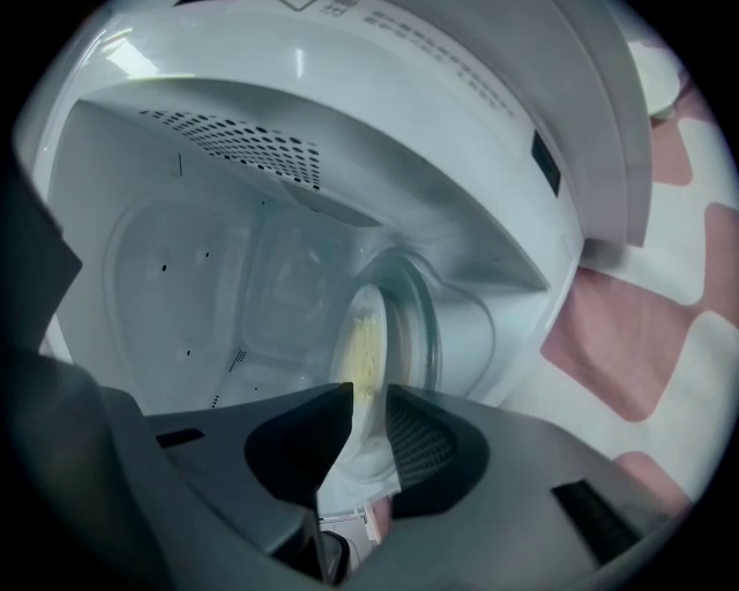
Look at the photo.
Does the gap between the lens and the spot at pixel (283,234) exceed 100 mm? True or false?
true
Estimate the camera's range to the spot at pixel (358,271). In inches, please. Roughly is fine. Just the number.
11
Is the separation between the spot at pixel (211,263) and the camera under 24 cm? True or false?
true
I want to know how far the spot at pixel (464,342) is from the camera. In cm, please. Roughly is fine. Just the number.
9
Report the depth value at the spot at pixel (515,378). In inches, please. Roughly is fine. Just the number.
3
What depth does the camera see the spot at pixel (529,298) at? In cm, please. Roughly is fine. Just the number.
6
